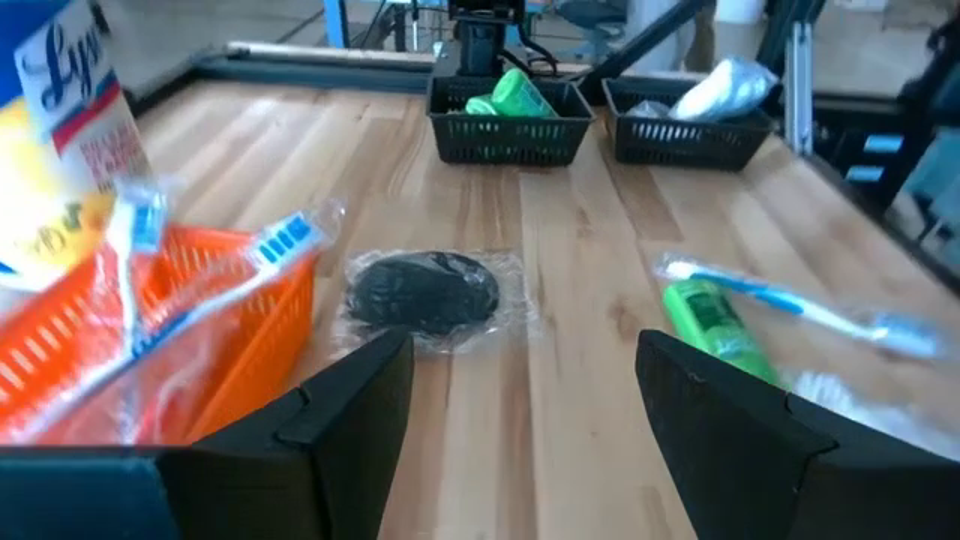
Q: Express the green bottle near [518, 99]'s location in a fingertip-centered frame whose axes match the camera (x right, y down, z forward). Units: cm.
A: 2.2, -17.7, 33.1
